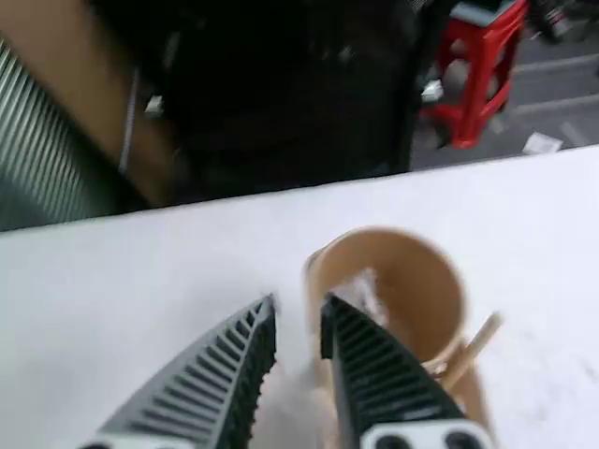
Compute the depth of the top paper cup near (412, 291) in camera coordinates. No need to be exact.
257 mm
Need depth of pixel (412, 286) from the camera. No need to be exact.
256 mm
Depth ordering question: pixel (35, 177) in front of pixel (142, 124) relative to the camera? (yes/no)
Yes
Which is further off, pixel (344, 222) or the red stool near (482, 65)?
The red stool near (482, 65)
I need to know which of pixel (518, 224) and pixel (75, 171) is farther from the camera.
Pixel (75, 171)
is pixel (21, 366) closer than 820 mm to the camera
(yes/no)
Yes
